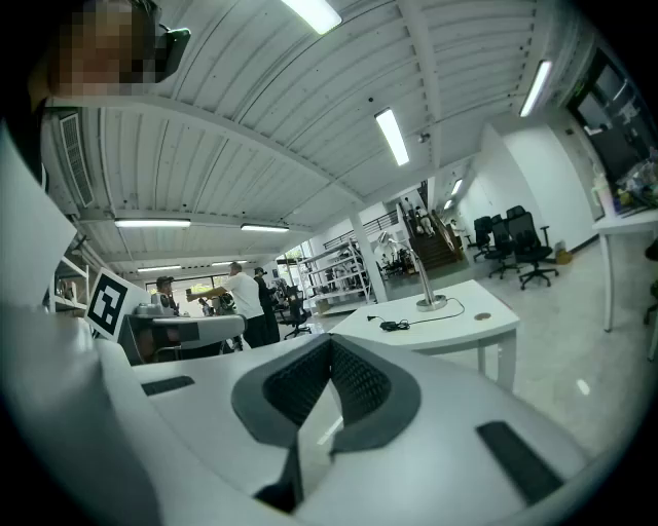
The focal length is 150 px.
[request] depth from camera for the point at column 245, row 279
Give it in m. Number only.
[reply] 1.77
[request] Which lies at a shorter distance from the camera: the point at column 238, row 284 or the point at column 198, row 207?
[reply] point at column 238, row 284
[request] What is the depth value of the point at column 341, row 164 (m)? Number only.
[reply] 2.57
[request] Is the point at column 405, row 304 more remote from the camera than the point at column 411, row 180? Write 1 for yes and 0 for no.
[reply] 0
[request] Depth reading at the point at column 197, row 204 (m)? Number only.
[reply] 2.28
